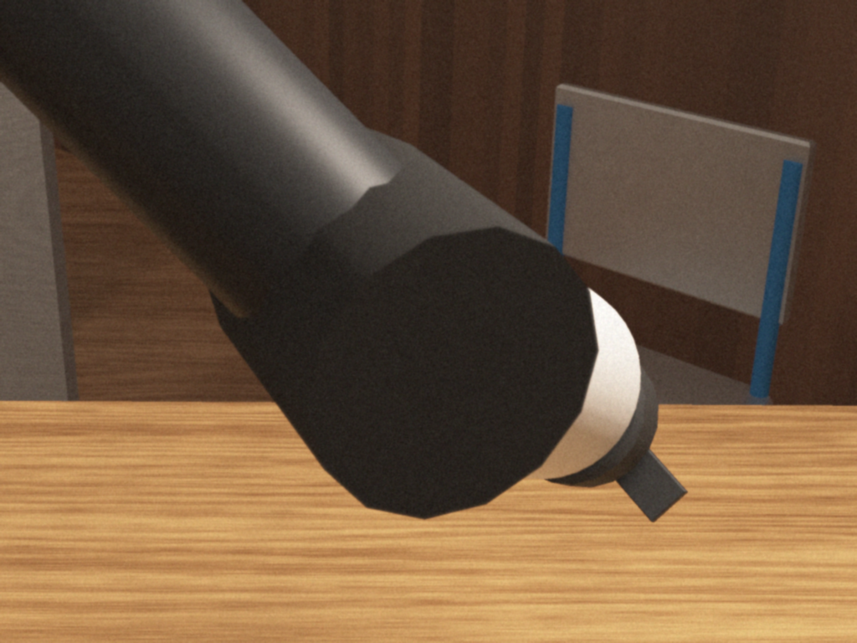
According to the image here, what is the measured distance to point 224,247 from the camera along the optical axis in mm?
320

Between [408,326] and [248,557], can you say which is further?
[248,557]

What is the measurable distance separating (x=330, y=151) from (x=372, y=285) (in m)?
0.045

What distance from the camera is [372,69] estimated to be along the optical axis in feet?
10.905

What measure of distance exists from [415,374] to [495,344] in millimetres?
21

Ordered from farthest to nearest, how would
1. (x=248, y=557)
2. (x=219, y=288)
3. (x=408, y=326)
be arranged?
(x=248, y=557) → (x=219, y=288) → (x=408, y=326)

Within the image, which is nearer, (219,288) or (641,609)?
(219,288)

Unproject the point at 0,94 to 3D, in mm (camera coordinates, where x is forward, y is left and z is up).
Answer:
(1864, 604, 320)

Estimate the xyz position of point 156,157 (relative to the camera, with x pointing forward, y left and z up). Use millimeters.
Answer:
(315, 65, 39)

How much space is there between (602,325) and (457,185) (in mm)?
103

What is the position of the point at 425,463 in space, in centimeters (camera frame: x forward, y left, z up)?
(31.8, 0.1, -3.4)

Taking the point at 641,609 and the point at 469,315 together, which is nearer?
the point at 469,315

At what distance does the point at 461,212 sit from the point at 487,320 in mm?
26

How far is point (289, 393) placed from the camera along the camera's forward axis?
31.1cm

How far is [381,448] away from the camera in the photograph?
311mm

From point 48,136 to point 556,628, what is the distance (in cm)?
140.6

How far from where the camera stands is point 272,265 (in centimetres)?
31.8

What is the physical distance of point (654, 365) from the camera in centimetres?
203.5

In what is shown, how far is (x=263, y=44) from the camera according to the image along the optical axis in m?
0.325

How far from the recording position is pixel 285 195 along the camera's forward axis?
1.032 ft

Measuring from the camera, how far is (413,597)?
78.5 cm

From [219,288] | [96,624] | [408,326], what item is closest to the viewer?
[408,326]

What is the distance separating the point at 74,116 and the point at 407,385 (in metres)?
0.104
